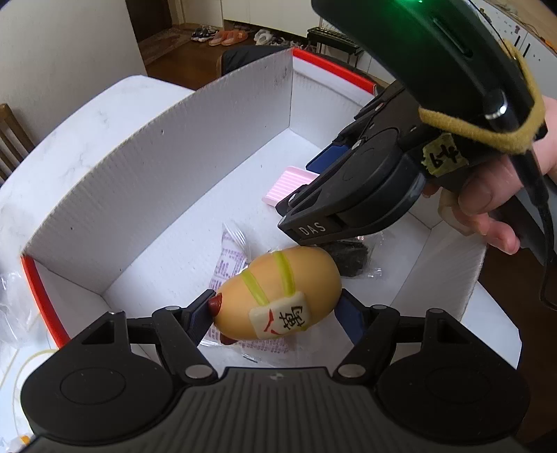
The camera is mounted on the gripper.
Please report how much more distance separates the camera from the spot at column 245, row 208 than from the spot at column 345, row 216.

5.9 inches.

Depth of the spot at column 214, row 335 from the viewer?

7.4 inches.

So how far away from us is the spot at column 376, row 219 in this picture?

3.5 inches.

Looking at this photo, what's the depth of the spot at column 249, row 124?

9.2 inches.

